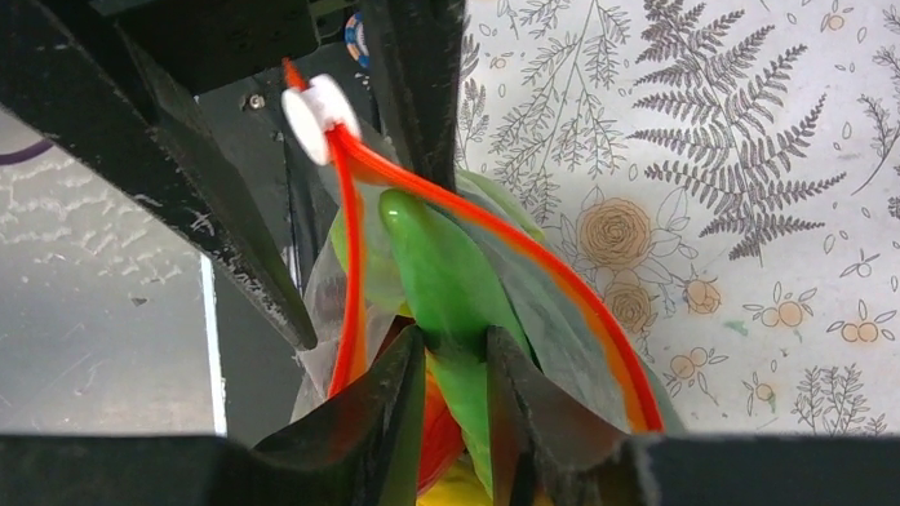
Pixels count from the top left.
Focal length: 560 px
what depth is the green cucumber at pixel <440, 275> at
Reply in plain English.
Looking through the camera, the green cucumber at pixel <440, 275> is about 136 mm away.
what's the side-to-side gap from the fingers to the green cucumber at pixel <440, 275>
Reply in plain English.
Taken left-right from the claw, the green cucumber at pixel <440, 275> is located 3 mm to the left.
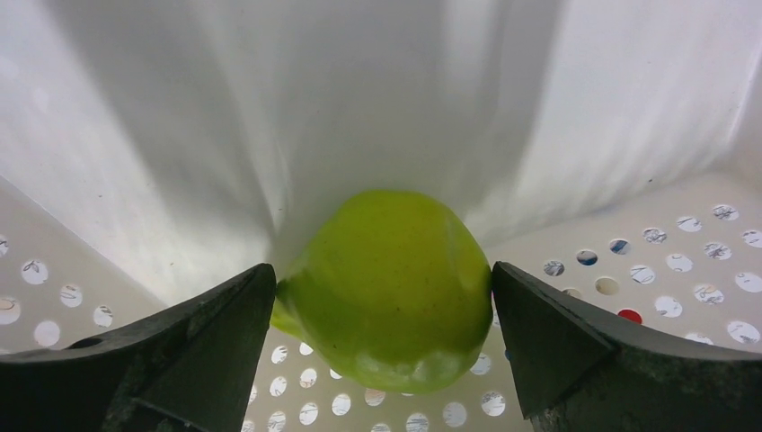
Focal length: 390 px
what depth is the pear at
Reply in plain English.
Looking through the camera, the pear is about 119 mm away.
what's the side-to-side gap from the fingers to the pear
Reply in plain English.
Taken left-right from the claw, the pear is located 2 mm to the right.
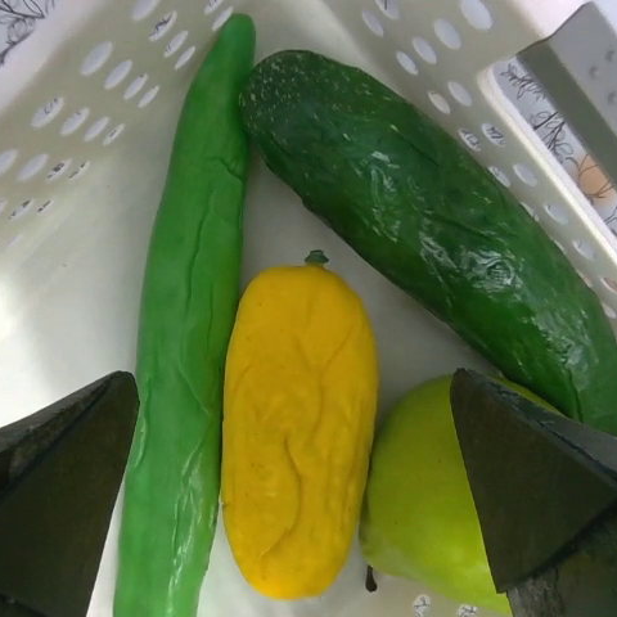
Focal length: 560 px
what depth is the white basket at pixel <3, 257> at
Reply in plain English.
Looking through the camera, the white basket is about 174 mm away.
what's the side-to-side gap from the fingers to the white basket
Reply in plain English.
Taken left-right from the claw, the white basket is located 92 mm to the left.
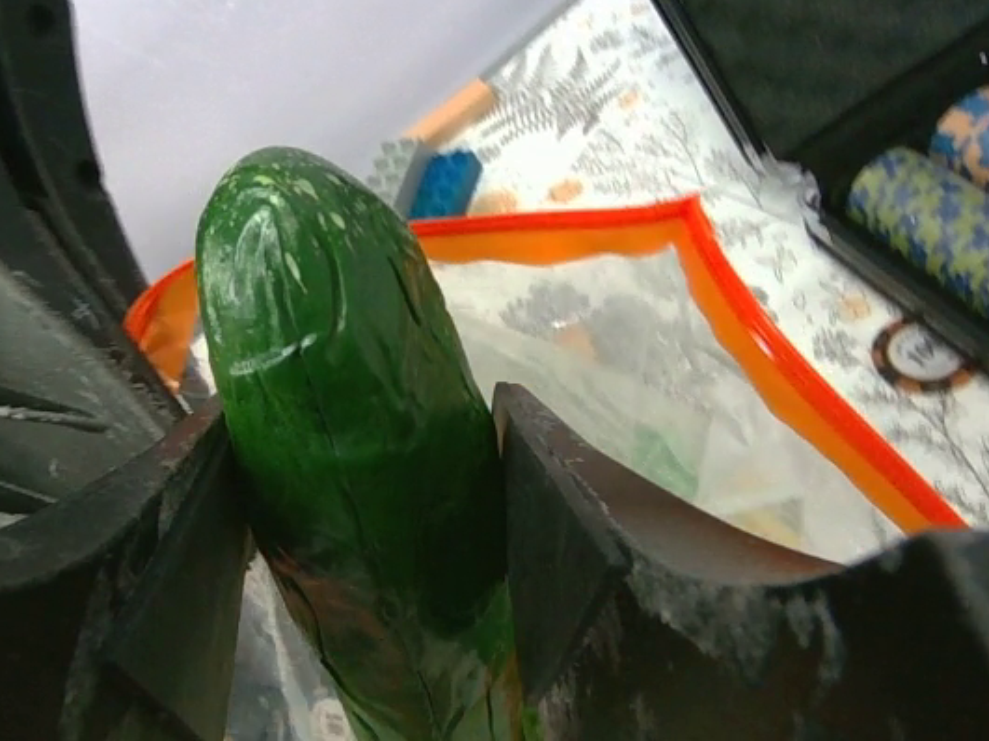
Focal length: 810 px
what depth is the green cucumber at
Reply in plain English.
Looking through the camera, the green cucumber is about 109 mm away.
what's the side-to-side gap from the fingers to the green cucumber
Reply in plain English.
Taken left-right from the claw, the green cucumber is located 4 mm to the left.
